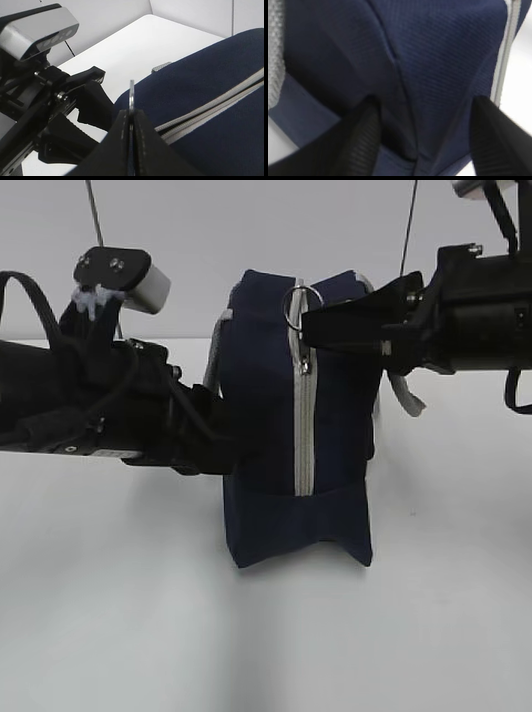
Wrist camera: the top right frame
Where does the bag located at x=412, y=35 sit relative to the end effector, in its frame, along all three axes? Measure in meters. Use signs: + is right and down and forward.
Answer:
(-0.01, -0.05, -0.01)
